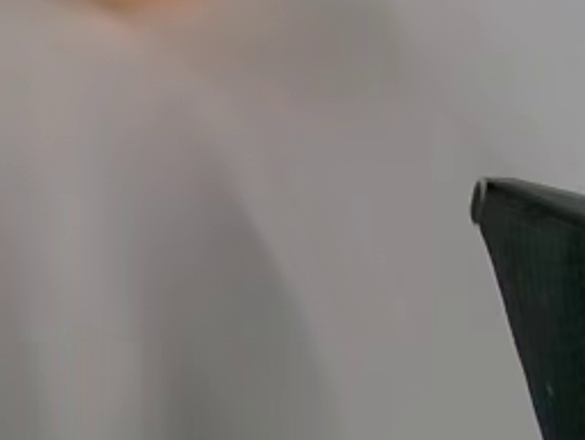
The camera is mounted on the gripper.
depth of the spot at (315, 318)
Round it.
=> 15 centimeters
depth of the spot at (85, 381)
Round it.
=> 13 centimeters
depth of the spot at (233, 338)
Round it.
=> 14 centimeters
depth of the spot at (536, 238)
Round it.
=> 10 centimeters
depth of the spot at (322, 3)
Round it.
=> 20 centimeters
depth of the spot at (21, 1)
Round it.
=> 18 centimeters
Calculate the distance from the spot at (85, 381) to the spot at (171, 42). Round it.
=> 8 centimeters
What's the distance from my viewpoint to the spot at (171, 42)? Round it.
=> 18 centimeters
